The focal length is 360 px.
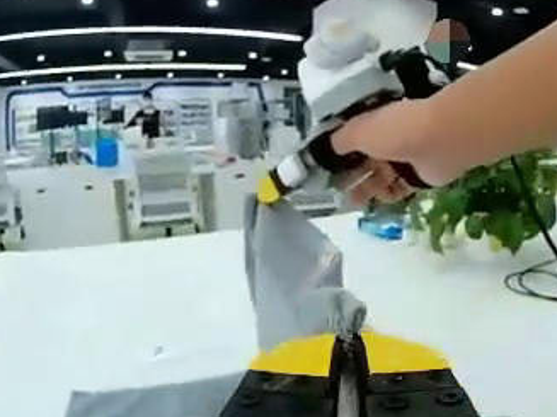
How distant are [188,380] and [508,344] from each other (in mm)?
473

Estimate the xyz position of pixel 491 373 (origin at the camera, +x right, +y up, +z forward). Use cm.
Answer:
(27.2, -23.7, 39.3)

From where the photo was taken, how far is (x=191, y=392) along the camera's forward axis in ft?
1.402

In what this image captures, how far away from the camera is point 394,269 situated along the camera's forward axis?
0.799 m

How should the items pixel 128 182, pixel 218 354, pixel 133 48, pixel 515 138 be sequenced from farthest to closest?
pixel 133 48 > pixel 128 182 > pixel 218 354 > pixel 515 138

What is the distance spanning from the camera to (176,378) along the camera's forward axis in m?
0.456

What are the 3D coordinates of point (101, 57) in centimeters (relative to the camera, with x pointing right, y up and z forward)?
(-334.8, 253.5, 555.7)

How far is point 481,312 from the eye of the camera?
55.6 centimetres

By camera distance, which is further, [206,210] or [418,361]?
[206,210]

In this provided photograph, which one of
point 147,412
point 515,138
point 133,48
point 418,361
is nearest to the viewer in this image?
point 418,361

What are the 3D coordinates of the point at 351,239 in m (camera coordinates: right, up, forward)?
(0.215, -0.092, 1.057)

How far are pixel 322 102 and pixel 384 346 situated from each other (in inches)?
9.28

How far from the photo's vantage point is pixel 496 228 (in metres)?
0.678

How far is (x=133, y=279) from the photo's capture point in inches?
30.99

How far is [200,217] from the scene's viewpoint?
2.891 m

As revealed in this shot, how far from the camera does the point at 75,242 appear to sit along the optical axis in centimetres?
258.0

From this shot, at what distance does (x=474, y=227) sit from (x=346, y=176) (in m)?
0.520

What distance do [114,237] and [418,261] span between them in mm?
2490

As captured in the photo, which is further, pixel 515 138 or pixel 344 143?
pixel 344 143

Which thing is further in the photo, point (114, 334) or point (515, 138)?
point (114, 334)

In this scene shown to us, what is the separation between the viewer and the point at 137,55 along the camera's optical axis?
5.691 metres

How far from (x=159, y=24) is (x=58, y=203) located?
3.726 meters

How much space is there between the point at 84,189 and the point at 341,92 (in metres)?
2.830
